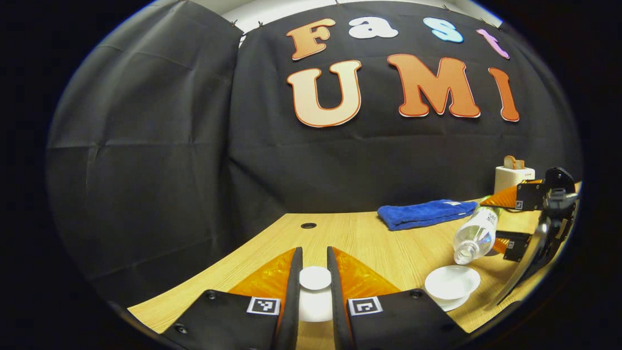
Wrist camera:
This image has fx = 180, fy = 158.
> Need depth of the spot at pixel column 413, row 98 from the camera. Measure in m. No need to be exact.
About 0.56 m from the camera.
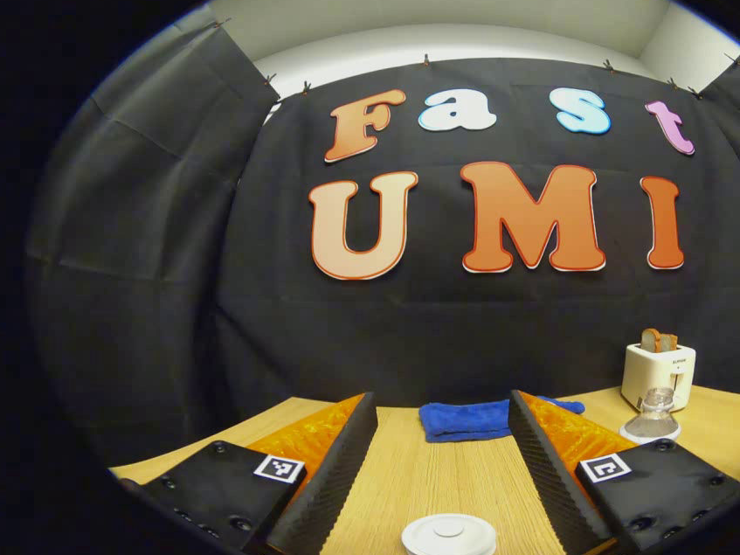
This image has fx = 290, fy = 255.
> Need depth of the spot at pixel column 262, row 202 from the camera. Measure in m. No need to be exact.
About 0.91 m from the camera.
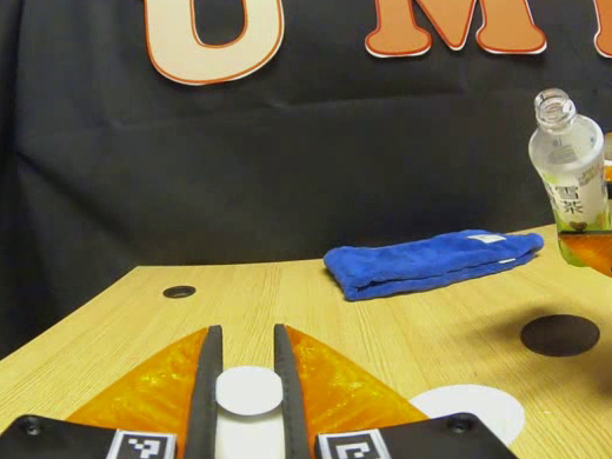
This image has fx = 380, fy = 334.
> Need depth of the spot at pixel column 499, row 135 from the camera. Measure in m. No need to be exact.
About 0.64 m from the camera.
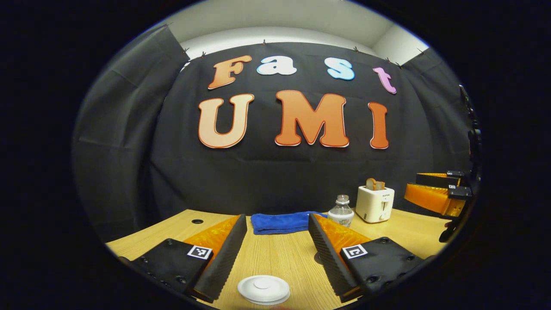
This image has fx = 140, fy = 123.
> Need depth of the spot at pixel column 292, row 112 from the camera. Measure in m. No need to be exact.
About 0.65 m from the camera.
